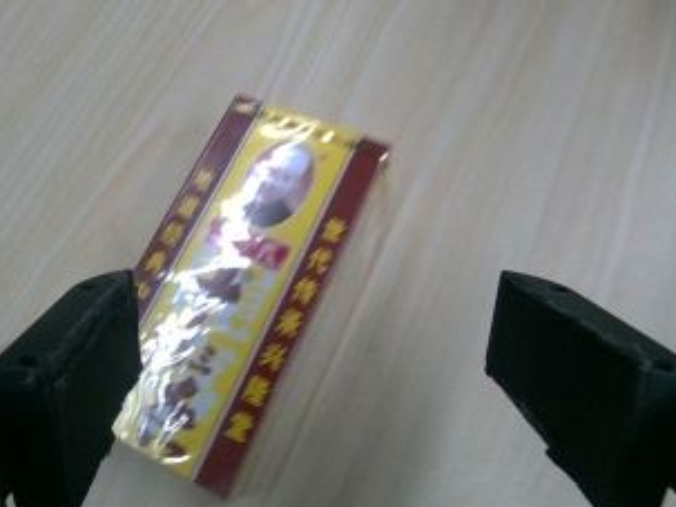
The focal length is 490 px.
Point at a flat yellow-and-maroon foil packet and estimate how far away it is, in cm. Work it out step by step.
Pixel: (250, 291)
Edge pixels: (148, 456), (307, 116)
Size in pixels = √((307 − 148)² + (456 − 116)²) = 375 px
Real size ≈ 12.0 cm
Distance from the camera = focal length × real size / size in pixels = 490 × 12.0 / 375 = 15.7 cm
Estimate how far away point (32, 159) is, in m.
0.21
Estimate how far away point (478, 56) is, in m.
0.20
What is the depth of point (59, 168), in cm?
20.6
